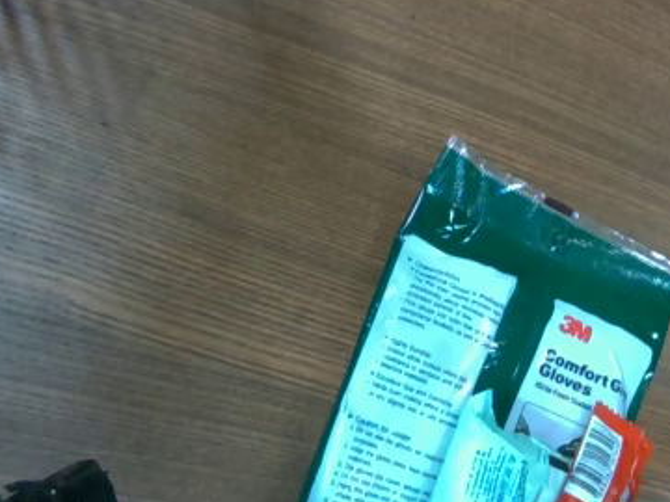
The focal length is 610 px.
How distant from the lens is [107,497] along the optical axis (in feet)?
0.317

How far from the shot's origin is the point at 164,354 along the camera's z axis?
0.784ft

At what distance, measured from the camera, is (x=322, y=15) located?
276mm

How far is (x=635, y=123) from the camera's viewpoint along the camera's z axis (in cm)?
29.6

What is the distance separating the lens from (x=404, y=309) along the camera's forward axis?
243mm

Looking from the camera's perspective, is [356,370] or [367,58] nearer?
[356,370]

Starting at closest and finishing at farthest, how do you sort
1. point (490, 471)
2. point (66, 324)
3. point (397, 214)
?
point (490, 471), point (66, 324), point (397, 214)

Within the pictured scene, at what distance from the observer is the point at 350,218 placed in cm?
26.1

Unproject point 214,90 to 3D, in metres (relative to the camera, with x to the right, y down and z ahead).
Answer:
(-0.048, -0.066, 0.261)

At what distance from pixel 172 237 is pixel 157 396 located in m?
0.061

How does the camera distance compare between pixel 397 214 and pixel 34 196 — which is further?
pixel 397 214

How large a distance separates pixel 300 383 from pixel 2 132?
14.4 centimetres

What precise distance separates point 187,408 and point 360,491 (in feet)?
0.238

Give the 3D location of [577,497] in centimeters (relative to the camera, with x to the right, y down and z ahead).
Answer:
(8.8, 9.0, 20.5)

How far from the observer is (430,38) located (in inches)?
11.14

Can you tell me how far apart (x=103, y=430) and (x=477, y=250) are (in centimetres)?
15.9

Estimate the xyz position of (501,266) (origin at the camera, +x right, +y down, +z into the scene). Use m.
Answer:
(0.071, 0.007, 0.252)

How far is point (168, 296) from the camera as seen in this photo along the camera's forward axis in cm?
24.3

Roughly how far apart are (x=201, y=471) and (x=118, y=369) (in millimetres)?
49

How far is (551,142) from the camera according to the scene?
0.936 ft

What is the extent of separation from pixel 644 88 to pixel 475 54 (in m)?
0.097

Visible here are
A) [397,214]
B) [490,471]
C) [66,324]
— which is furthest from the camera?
[397,214]

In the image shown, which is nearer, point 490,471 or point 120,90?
point 490,471
